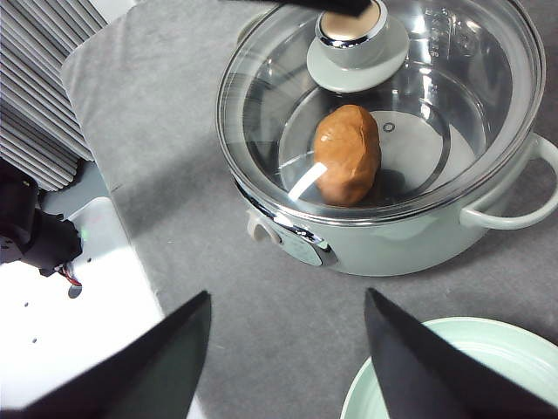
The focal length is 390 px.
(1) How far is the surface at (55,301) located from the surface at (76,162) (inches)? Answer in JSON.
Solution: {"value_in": 51.7}
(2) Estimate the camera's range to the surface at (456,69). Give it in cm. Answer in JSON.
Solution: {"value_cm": 34.5}
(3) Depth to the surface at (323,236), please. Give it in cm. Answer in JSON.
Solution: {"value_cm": 28.6}
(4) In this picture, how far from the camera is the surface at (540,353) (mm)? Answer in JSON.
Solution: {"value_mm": 295}
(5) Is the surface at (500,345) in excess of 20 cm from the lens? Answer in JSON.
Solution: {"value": true}
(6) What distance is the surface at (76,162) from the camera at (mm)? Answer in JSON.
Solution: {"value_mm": 1607}
